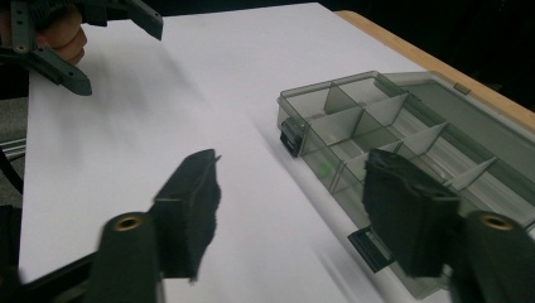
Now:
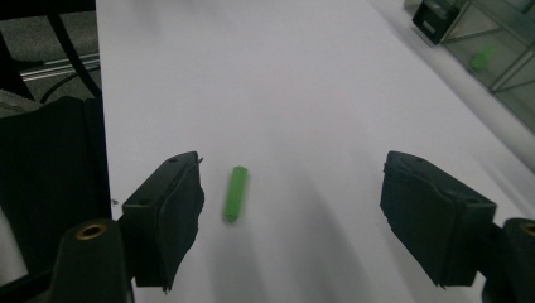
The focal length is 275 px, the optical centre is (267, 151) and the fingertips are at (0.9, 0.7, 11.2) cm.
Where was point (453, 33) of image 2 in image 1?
[306, 148]
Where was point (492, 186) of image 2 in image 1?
[323, 271]
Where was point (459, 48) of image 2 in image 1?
[313, 158]
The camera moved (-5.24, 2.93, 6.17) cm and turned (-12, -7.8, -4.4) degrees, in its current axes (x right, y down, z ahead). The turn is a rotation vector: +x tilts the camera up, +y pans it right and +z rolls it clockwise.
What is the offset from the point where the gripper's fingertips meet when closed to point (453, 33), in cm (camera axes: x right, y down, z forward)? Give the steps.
Same point in image 1: (306, 148)
Lens distortion: small
Without the rotation = (306, 148) rotated by (12, 7.8, 4.4) degrees = (349, 93)
Disparity in x = 349 - 453 = -104 px
Pixels from centre = 349 - 267 = 82 px
Depth = (focal length * move right - pixels from centre * move ahead) / disparity = (275 * (-5.24) - 82 * 6.17) / (-104) = (-1441 - 505.94) / (-104) = -1946.94 / (-104) = 18.7 cm
Right of the camera ~ 12.8 cm
Down from the camera ~ -8.2 cm
From the fingertips = (right, down, depth) - fingertips = (12.8, -8.2, 18.7) - (0.9, 0.7, 11.2) = (11.9, -8.9, 7.5) cm
Between the fingers? no
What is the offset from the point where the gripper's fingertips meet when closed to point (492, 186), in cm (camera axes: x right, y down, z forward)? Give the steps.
Same point in image 1: (323, 271)
Lens distortion: small
Without the rotation = (323, 271) rotated by (12, 7.8, 4.4) degrees = (351, 215)
Disparity in x = 351 - 492 = -141 px
Pixels from centre = 351 - 267 = 84 px
Depth = (focal length * move right - pixels from centre * move ahead) / disparity = (275 * (-5.24) - 84 * 6.17) / (-141) = (-1441 - 518.28) / (-141) = -1959.28 / (-141) = 13.9 cm
Right of the camera = (x - centre x) * depth / focal length = (492 - 267) * 13.9 / 275 = 11.4 cm
Down from the camera = (y - centre y) * depth / focal length = (186 - 151) * 13.9 / 275 = 1.8 cm
From the fingertips = (right, down, depth) - fingertips = (11.4, 1.8, 13.9) - (0.9, 0.7, 11.2) = (10.5, 1.1, 2.7) cm
Between the fingers? no
